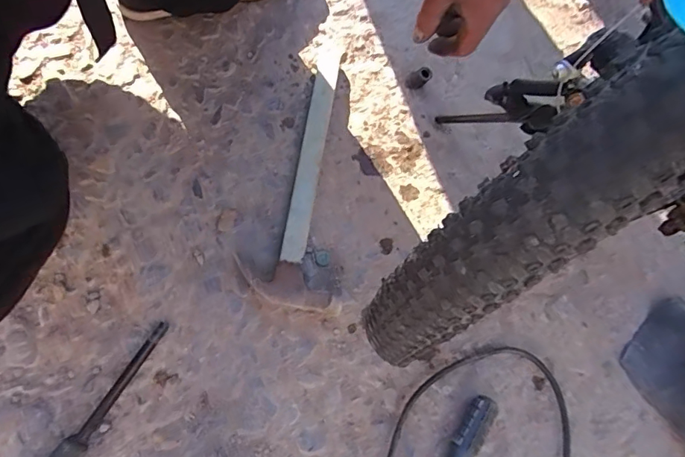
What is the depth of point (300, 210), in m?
0.542
